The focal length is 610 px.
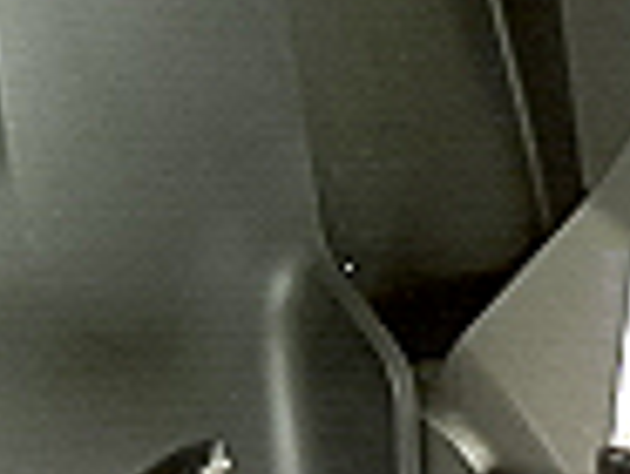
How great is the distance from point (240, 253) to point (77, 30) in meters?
0.102

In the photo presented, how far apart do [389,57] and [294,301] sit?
16.1 centimetres

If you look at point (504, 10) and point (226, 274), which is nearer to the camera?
point (226, 274)

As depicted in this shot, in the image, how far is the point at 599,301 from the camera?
0.198 m

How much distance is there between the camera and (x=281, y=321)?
9.70 inches

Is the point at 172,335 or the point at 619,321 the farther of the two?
the point at 172,335

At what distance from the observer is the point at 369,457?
0.783 feet

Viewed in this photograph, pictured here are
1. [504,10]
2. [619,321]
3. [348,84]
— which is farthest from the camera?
[504,10]

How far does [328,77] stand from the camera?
0.314m

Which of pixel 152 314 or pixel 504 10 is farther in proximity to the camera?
pixel 504 10

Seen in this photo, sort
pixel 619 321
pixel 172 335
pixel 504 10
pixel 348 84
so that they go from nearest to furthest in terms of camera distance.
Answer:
pixel 619 321 < pixel 172 335 < pixel 348 84 < pixel 504 10

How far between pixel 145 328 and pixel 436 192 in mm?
187

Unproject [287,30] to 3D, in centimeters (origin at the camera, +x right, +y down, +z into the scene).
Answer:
(-1.2, -8.9, 26.0)

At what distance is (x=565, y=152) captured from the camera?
1.213ft

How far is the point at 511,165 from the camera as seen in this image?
37.5 cm

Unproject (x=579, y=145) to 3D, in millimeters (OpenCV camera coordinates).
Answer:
(156, -54, 366)

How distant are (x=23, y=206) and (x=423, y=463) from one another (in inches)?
6.99

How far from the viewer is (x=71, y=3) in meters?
0.212

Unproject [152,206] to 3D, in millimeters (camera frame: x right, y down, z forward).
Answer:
(-61, -11, 226)

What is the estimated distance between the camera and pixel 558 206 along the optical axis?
377 mm

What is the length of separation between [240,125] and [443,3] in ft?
0.599

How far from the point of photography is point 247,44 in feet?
0.819

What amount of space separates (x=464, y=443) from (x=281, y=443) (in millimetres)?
72
